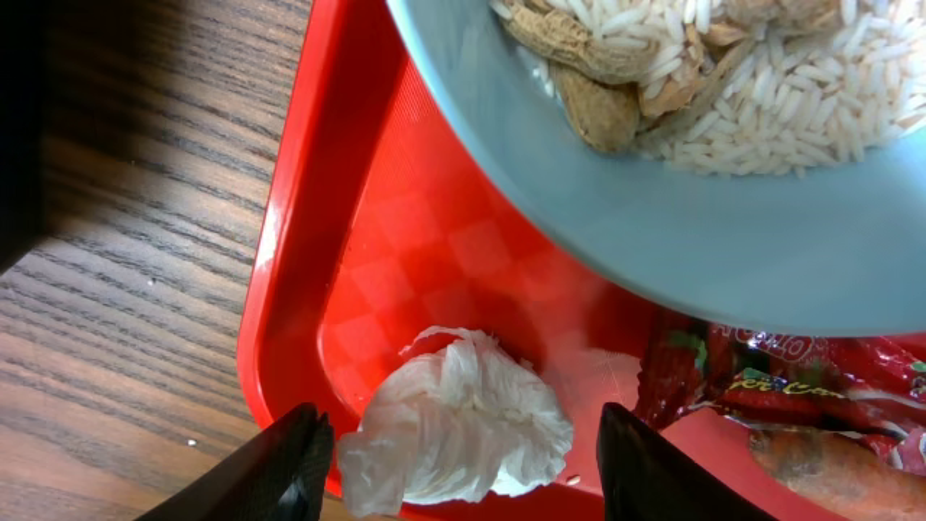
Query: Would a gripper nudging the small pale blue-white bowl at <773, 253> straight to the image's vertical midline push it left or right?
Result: left
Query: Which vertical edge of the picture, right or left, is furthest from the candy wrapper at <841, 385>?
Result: left
